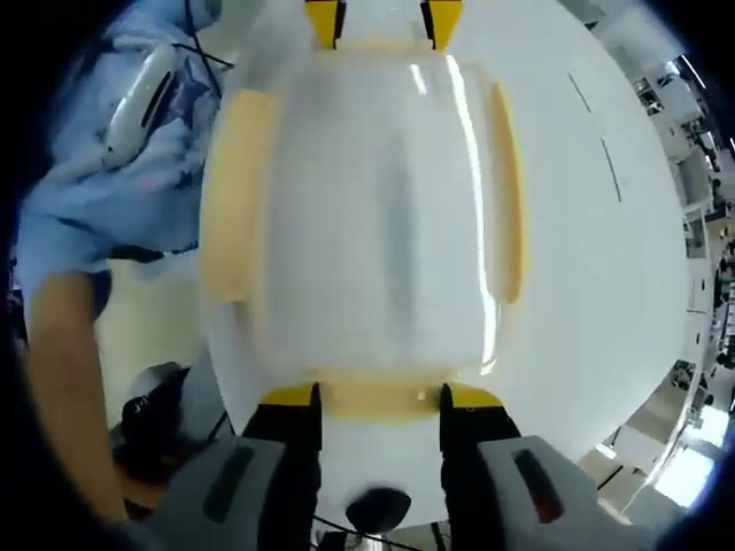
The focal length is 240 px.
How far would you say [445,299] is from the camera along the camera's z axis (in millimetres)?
206

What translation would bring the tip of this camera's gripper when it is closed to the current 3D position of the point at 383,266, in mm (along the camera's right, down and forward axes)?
(-10, -66, 73)

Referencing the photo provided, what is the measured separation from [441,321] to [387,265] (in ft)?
0.22

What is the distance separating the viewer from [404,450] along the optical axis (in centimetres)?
20.6

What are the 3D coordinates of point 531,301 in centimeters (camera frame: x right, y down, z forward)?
(15.3, 2.2, 21.4)

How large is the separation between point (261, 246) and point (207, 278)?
7.1 cm

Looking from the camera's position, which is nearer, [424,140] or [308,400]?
[308,400]

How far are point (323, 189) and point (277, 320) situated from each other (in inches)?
4.74

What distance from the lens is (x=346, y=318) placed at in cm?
19.9

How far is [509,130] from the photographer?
21.6cm

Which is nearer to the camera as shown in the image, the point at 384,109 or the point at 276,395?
the point at 276,395

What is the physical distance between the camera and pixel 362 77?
19.8cm

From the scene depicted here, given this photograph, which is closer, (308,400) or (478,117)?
(308,400)

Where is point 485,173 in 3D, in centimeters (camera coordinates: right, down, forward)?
(10.5, -10.7, 21.2)

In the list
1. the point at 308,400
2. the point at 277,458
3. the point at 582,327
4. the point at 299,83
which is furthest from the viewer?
the point at 582,327

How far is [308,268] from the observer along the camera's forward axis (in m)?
0.20

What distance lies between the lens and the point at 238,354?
0.629 feet

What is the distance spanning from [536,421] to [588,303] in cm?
16.3

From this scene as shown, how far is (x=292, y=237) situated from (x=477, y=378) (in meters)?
0.22

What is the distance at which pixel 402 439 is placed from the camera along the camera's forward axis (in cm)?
20.5

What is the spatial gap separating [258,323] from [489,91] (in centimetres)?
37.4

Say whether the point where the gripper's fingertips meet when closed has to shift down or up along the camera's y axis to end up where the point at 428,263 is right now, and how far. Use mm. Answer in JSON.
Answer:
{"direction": "up", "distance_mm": 69}

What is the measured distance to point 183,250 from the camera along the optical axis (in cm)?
34.3

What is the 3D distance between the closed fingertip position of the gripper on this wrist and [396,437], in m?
0.13

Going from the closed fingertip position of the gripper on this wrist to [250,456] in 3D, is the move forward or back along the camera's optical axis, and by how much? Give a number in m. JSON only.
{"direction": "back", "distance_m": 0.082}

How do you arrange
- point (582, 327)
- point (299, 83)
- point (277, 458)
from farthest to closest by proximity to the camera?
point (582, 327), point (299, 83), point (277, 458)

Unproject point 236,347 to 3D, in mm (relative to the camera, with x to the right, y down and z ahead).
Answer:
(-136, 64, 192)
